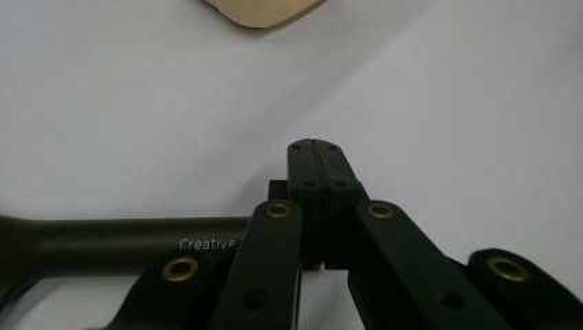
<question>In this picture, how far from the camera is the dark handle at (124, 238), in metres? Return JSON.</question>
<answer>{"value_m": 0.088}</answer>
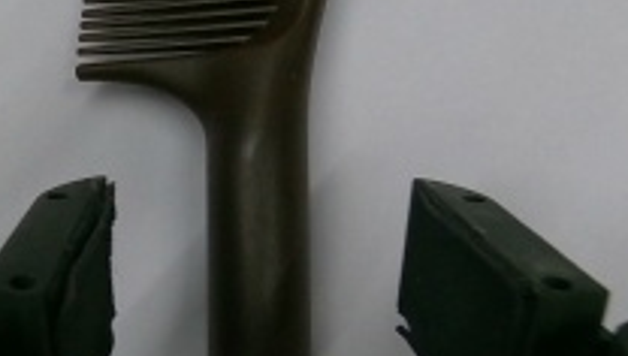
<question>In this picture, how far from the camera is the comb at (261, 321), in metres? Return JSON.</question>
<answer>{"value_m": 0.097}</answer>
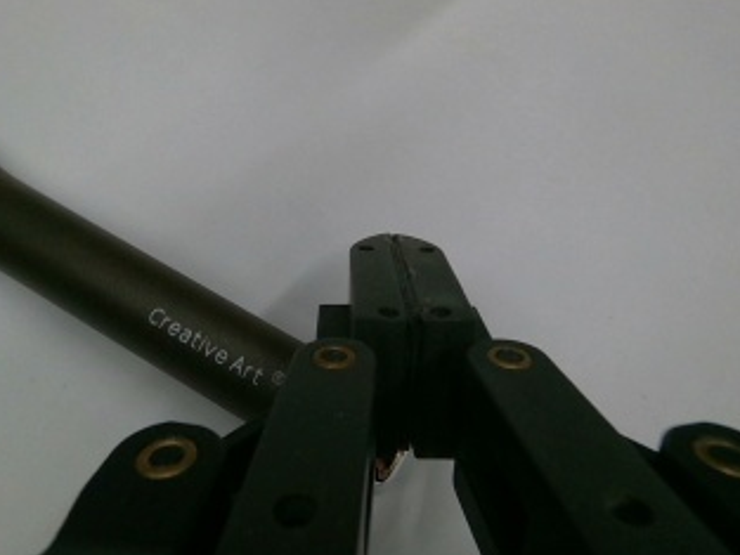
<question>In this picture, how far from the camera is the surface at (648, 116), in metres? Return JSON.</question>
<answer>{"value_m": 0.151}</answer>
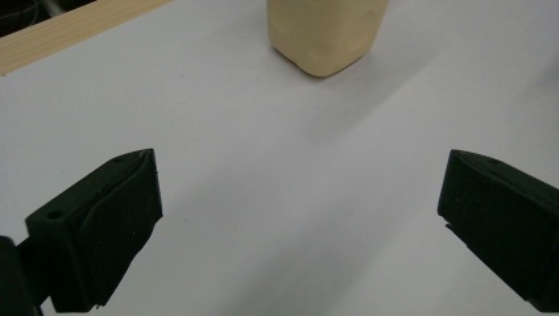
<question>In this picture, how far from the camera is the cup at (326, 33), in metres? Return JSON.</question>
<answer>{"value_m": 0.214}</answer>
